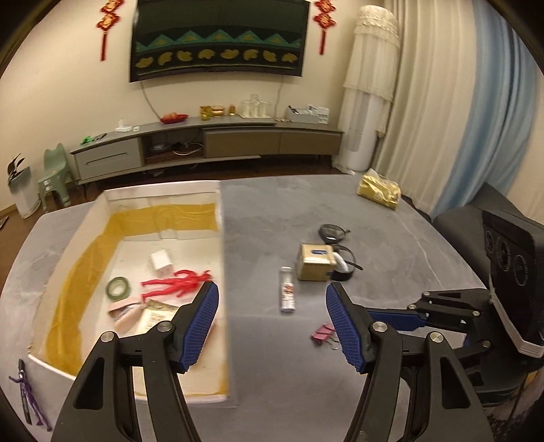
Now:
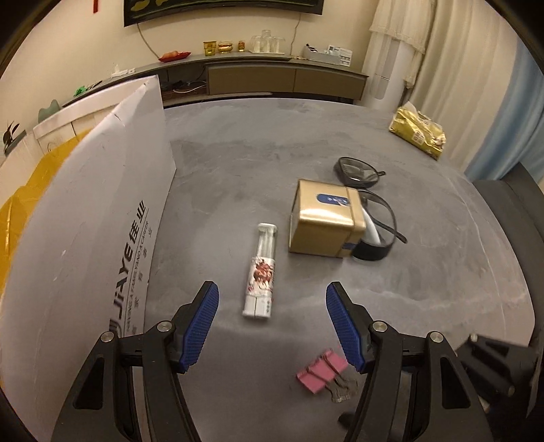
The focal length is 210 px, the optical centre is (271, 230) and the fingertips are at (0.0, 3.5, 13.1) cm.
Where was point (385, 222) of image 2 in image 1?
[349, 260]
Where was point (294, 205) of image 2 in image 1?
[299, 256]
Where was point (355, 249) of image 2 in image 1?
[332, 275]
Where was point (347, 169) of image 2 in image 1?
[326, 231]
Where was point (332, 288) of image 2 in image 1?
[331, 289]
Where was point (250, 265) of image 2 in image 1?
[281, 287]
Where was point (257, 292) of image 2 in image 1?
[287, 298]
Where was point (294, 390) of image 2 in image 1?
[311, 344]
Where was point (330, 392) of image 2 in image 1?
[330, 344]
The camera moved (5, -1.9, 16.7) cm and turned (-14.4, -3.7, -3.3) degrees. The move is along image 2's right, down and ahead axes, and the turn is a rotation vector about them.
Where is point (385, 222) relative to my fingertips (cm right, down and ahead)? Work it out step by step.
In image 1: (349, 260)
Lens distortion: too large to triangulate
Depth ≈ 18.6 cm
Right of the camera ≈ 11.3 cm
Down from the camera ≈ -0.8 cm
From the fingertips = (right, down, depth) − fingertips = (11.3, -0.8, 18.6) − (0.0, 3.5, 13.1) = (11.3, -4.3, 5.5) cm
Between the fingers? no
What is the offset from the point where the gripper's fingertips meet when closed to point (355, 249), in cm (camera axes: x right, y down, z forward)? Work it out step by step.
In image 1: (332, 275)
Lens distortion: too large to triangulate
Depth ≈ 17.4 cm
Right of the camera ≈ 7.4 cm
Down from the camera ≈ 1.6 cm
From the fingertips = (right, down, depth) − fingertips = (7.4, 1.6, 17.4) − (0.0, 3.5, 13.1) = (7.4, -1.9, 4.3) cm
Between the fingers? no
